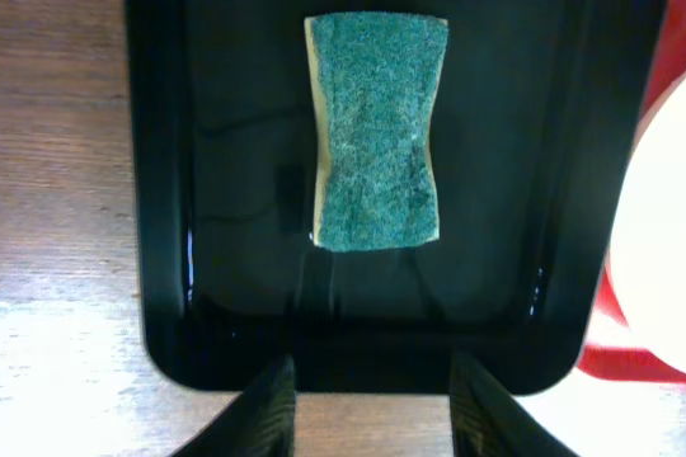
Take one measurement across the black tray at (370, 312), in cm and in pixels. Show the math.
Physical span ≈ 18.8 cm
Edge pixels: (137, 196), (618, 196)
Apparent span = 618 - 137 = 481 px
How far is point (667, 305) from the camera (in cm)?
22.6
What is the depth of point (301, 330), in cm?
21.2
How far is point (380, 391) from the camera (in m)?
0.179
